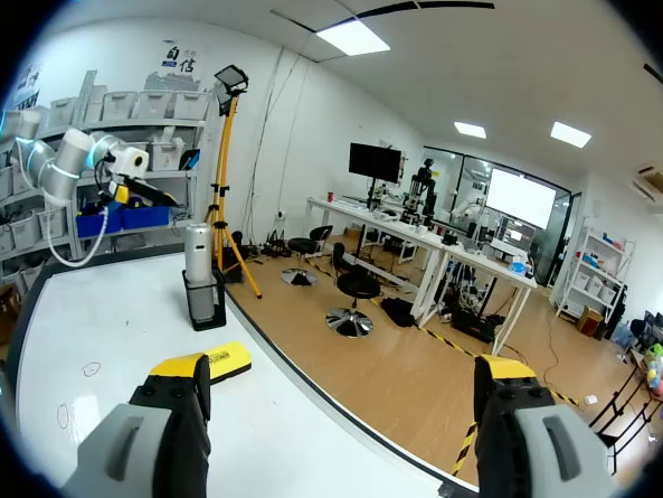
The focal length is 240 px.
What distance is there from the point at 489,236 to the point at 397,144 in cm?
313.3

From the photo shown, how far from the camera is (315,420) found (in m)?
0.27

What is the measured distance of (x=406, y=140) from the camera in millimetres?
4631

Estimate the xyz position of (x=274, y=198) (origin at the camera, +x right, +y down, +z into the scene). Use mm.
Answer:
(-733, -646, 2919)

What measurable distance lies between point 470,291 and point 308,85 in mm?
3350

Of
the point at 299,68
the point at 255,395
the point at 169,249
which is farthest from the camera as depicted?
the point at 299,68

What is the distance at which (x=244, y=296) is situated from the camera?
6.191 ft

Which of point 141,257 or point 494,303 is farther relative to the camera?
point 494,303

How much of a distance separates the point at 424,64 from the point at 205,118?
96.18 inches

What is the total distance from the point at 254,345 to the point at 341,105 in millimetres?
3637

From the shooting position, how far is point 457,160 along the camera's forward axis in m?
4.78

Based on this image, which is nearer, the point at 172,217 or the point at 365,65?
the point at 172,217

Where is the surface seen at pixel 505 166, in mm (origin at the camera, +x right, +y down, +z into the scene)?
(3884, -1914, 3994)

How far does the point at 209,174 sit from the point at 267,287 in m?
1.32

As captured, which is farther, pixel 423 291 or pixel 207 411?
pixel 423 291

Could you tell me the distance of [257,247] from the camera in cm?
277.3

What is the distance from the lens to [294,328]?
1622 millimetres

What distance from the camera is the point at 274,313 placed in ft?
5.71

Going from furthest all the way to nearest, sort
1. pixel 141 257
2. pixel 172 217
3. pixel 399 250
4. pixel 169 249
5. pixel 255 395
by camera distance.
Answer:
pixel 399 250
pixel 172 217
pixel 169 249
pixel 141 257
pixel 255 395

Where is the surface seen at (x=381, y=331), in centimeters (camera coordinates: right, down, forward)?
(39.3, 65.0, 174.6)

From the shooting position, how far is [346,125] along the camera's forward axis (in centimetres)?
334.2

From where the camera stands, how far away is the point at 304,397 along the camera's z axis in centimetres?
30.1

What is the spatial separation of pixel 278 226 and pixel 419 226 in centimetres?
188.5
